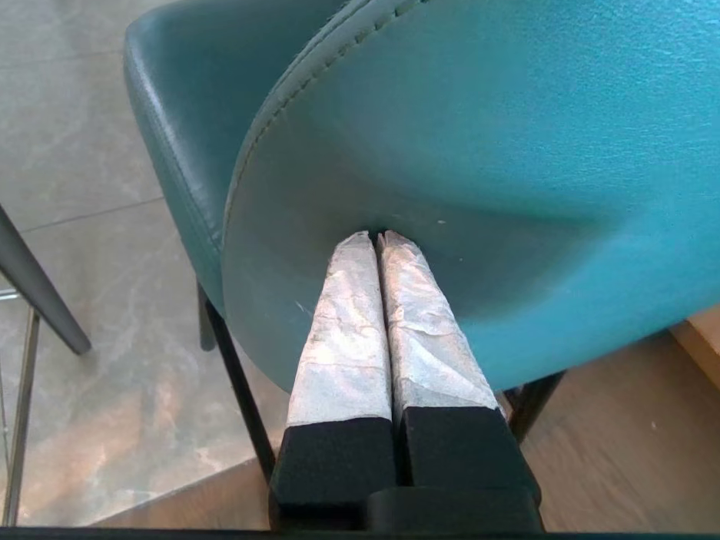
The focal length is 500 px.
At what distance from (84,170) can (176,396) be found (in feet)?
2.036

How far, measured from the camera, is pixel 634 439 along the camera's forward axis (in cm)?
90.0

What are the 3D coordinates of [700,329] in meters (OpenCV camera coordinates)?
(0.575, 0.101, 0.870)

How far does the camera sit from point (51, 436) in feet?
2.489

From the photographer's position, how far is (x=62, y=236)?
995 millimetres

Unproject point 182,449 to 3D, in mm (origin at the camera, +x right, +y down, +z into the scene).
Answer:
(-285, 288, 778)

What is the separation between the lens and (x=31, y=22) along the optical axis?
1.439 metres

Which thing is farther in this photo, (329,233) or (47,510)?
(47,510)

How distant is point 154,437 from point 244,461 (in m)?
0.151

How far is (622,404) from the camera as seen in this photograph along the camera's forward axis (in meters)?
0.941

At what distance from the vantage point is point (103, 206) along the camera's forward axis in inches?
41.64

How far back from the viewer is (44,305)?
70.1 cm

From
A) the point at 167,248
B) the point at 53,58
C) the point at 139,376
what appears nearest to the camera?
the point at 139,376

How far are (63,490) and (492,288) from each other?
0.812 m

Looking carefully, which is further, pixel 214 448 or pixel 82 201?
pixel 82 201

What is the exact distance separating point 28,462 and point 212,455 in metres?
0.281

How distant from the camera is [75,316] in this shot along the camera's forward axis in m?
0.892

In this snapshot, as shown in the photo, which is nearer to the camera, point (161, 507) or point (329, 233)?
point (329, 233)

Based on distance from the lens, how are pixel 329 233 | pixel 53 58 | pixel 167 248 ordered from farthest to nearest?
1. pixel 53 58
2. pixel 167 248
3. pixel 329 233

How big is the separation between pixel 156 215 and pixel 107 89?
49.5 centimetres

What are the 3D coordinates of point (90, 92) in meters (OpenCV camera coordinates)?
(-0.718, -0.472, 1.282)

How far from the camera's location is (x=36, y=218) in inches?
39.95

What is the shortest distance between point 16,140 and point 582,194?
137.7 cm
